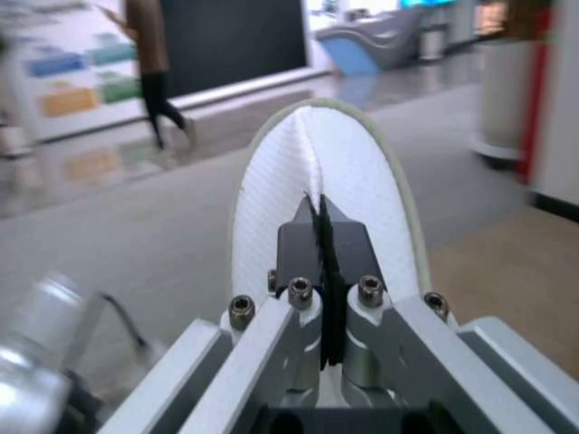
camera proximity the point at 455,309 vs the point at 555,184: The point at 455,309
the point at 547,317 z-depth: 30.6 inches
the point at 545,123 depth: 43.2 inches
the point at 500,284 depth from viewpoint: 35.8 inches
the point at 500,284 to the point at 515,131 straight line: 34.1 inches
